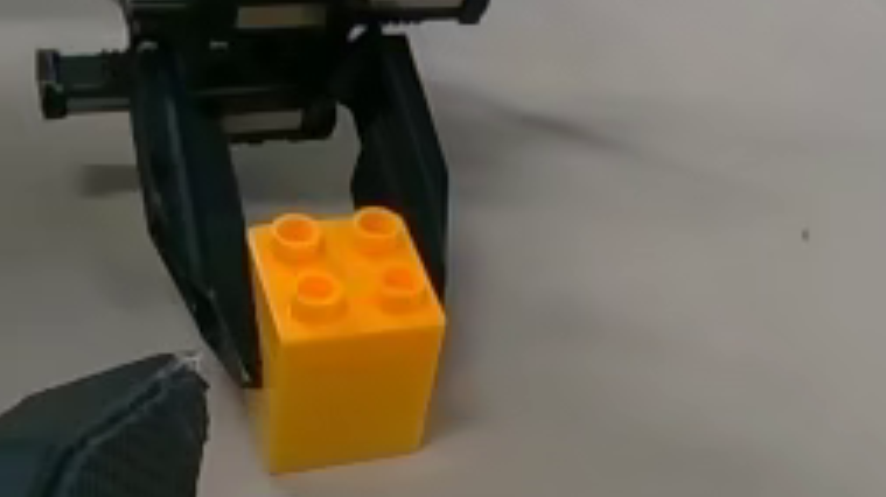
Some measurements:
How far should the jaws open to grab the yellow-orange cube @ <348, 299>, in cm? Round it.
3 centimeters

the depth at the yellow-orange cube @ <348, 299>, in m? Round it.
0.25 meters

